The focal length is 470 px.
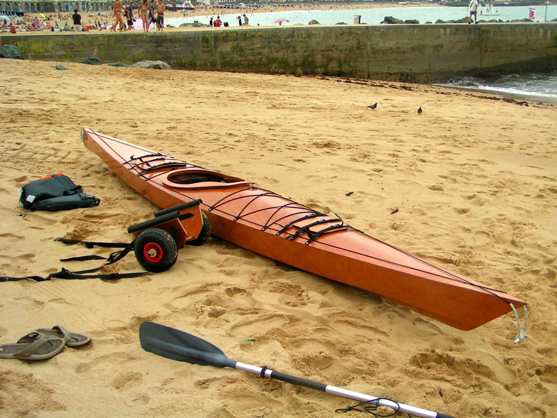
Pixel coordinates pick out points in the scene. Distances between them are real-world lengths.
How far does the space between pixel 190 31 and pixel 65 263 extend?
462 inches

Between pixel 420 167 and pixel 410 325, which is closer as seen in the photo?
pixel 410 325

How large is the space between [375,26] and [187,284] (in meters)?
13.7

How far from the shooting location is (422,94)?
10516mm

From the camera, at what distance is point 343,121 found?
729cm

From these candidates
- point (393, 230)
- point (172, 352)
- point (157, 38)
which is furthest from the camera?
point (157, 38)

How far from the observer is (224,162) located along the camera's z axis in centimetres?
530

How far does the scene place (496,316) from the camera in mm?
2371

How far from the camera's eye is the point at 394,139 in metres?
6.41

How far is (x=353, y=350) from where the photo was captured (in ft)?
8.27

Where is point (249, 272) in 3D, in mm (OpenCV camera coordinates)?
(-199, 440, 3248)

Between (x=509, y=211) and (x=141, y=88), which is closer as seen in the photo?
(x=509, y=211)

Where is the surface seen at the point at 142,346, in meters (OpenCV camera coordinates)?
(-0.71, 0.72, 2.44)

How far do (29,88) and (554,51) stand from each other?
54.0 ft

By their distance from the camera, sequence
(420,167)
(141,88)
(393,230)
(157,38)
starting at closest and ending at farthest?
1. (393,230)
2. (420,167)
3. (141,88)
4. (157,38)

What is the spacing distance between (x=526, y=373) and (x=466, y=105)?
787 centimetres

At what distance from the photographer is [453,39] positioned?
607 inches

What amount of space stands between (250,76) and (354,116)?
16.1ft

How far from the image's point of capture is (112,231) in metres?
3.80

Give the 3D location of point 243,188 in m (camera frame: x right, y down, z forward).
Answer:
(-0.30, -0.17, 3.95)

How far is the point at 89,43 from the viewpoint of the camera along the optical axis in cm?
1228

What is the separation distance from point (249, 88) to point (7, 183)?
6.25 meters

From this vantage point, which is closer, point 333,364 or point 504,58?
point 333,364
